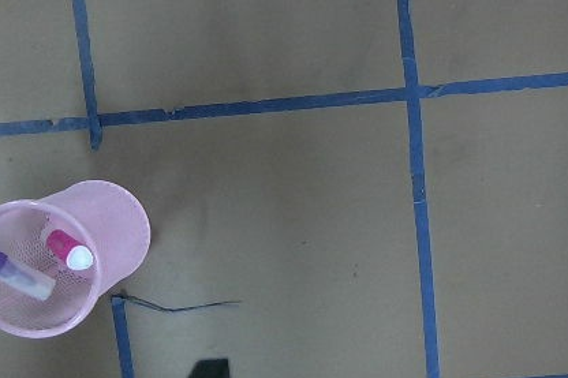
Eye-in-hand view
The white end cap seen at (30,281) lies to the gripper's left.
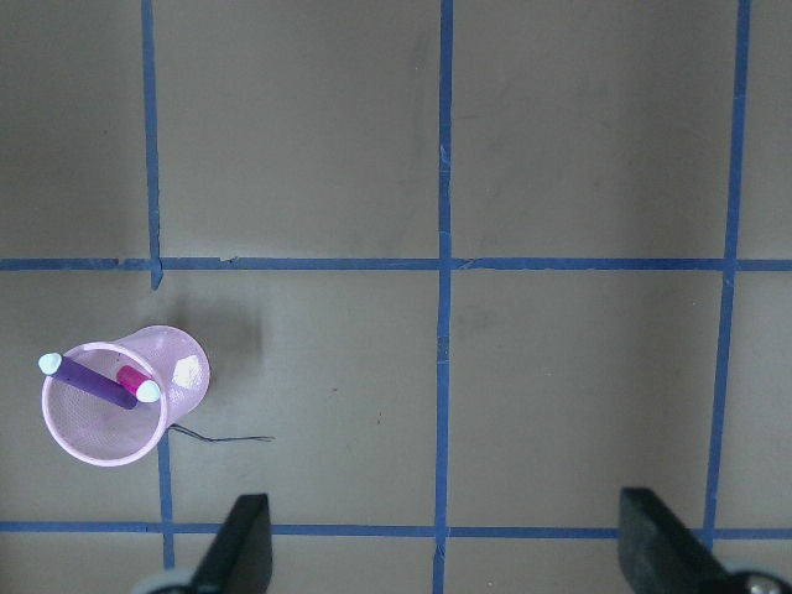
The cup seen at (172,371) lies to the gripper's left.
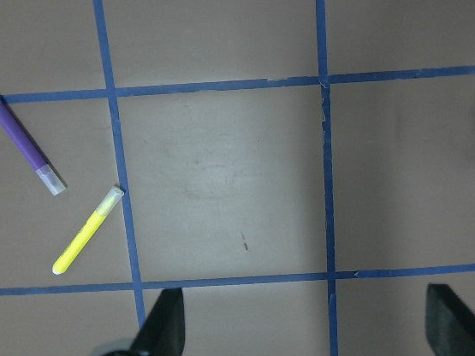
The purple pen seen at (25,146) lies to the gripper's left.
